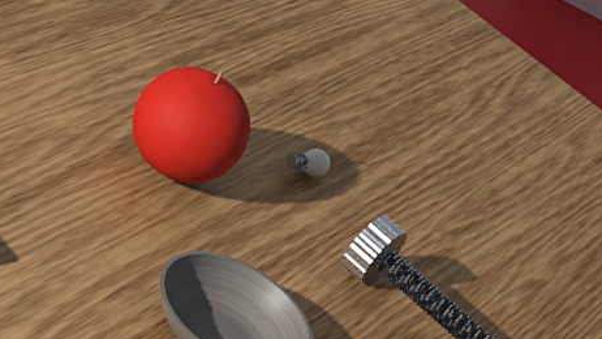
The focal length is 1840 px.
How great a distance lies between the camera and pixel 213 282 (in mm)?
1205

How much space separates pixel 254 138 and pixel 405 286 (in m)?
0.187

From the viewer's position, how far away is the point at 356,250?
1.300m

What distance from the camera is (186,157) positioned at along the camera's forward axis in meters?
1.265

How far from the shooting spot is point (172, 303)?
1.173 meters

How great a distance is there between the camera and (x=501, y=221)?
1503 mm

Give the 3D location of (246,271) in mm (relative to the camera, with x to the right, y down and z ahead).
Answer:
(-36, 67, 1212)

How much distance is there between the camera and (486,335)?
1.285m

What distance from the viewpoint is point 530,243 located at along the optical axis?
1.498m

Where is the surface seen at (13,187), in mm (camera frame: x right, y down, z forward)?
(-189, 12, 1204)

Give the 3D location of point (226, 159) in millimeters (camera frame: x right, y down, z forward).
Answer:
(-52, -7, 1278)

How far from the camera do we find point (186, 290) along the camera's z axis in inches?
46.88

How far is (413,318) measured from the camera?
1.320 metres
